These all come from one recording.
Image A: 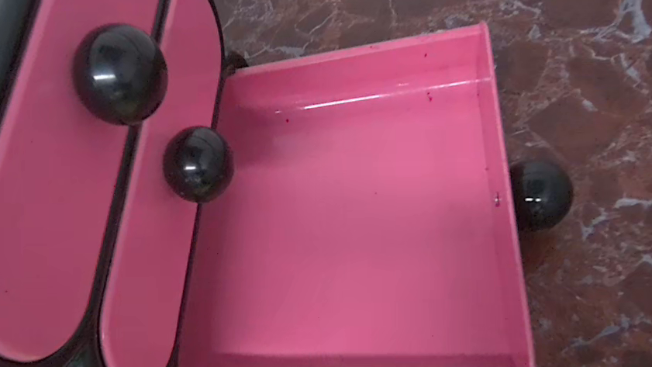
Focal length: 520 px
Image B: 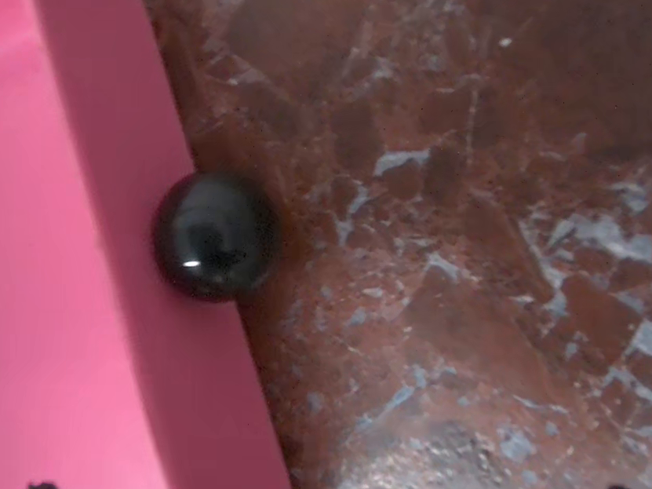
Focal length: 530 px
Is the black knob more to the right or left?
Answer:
Left
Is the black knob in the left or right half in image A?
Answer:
Left
